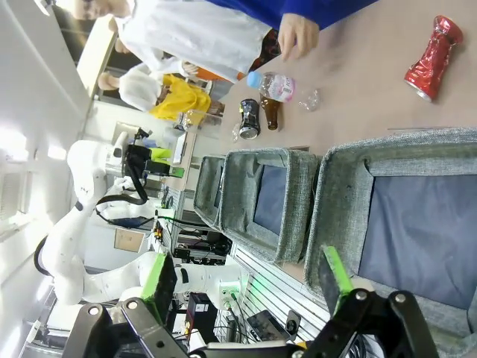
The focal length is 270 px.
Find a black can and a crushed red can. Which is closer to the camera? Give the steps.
Black can: pixel (249, 106), depth ≈ 83.8 cm
Crushed red can: pixel (425, 74), depth ≈ 28.2 cm
Comparison: 28.2 < 83.8
Closer to the camera: crushed red can
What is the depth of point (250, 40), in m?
1.105
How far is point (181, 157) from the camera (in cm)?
254.6
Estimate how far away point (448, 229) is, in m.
0.262
